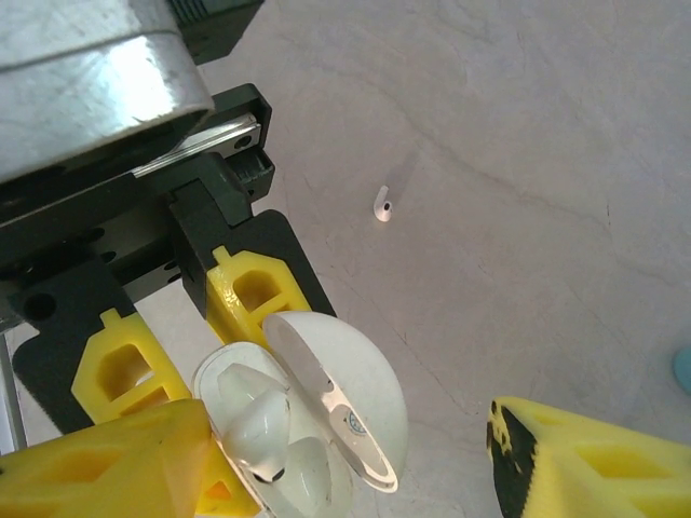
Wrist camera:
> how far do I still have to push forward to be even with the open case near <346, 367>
0.5cm
